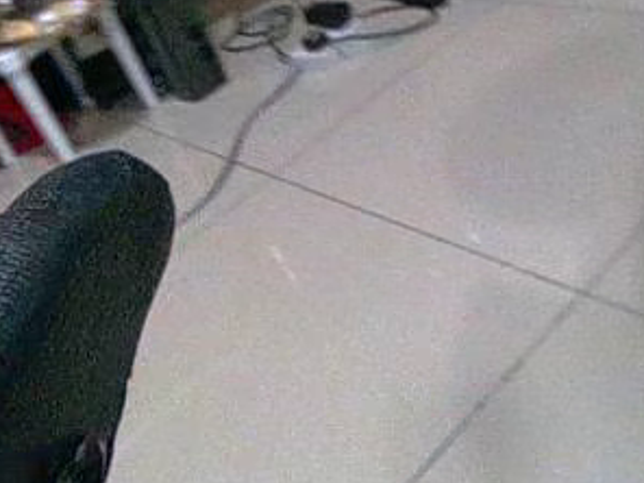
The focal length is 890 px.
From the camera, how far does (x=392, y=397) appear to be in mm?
929

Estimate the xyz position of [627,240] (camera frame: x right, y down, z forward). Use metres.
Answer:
(0.339, -0.001, 0.970)

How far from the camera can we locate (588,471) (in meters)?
0.789

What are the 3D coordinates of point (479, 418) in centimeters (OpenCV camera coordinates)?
(15.3, 16.9, 87.1)

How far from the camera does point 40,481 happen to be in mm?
72

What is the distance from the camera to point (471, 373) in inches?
36.04

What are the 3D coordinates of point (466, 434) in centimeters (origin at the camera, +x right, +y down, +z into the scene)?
(14.0, 18.2, 86.5)

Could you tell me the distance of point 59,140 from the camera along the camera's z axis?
5.149 feet

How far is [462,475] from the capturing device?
83.3 cm

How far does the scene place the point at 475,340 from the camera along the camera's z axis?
94.5 cm

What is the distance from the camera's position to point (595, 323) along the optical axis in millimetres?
904

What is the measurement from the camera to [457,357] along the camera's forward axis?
93.6 centimetres
